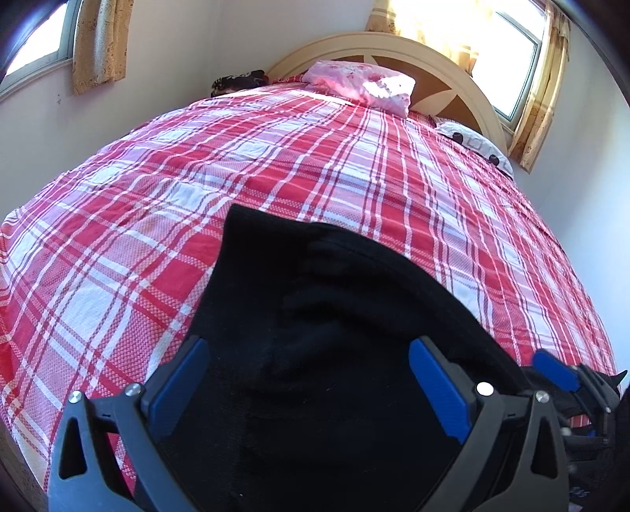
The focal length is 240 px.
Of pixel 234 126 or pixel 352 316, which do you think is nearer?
pixel 352 316

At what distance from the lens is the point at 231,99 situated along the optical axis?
0.60 m

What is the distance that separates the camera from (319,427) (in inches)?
4.69

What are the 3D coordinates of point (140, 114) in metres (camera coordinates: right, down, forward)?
(-0.965, -0.888, 0.921)

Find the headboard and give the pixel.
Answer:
[393, 47]

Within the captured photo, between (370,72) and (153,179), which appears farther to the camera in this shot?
(370,72)

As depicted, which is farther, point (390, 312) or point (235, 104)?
point (235, 104)

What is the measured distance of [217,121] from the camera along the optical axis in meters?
0.40

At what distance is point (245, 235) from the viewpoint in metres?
0.18

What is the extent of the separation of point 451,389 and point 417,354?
0.03 meters

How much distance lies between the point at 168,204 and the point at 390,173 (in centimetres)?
33.8

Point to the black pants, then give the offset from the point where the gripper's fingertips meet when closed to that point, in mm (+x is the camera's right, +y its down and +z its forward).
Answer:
[315,334], offset (5, 8, 24)

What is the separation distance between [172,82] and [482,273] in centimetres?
177.1

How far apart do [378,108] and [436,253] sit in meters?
0.98

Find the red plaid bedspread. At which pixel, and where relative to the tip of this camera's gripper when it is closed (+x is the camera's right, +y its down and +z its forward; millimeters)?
[275,177], offset (-41, -153, 163)

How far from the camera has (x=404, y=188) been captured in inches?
13.70

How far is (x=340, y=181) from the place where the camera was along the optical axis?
31.7cm

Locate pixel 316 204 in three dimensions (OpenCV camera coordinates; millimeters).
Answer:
(10, -74, 272)

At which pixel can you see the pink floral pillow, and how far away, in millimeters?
(362, 86), 876 millimeters

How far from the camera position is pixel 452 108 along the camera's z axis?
114.7 centimetres

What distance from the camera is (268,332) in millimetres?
152
